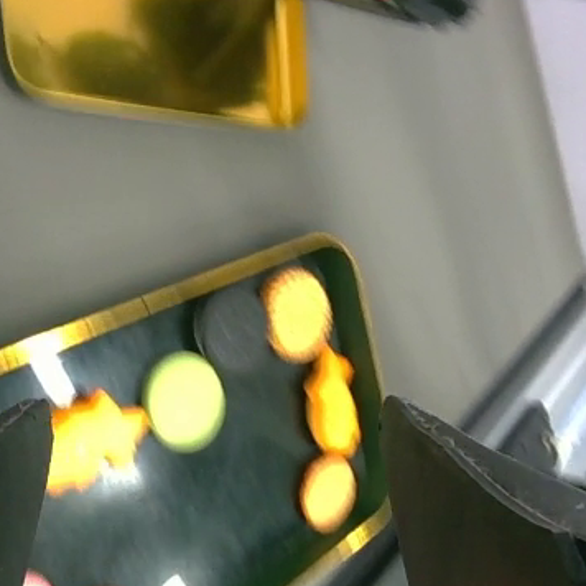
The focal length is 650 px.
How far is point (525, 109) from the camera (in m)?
0.554
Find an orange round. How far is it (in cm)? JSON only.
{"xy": [330, 488], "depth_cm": 38.7}
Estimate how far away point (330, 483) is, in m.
0.387
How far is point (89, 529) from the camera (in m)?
0.297
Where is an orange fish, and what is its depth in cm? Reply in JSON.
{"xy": [330, 404], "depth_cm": 37.5}
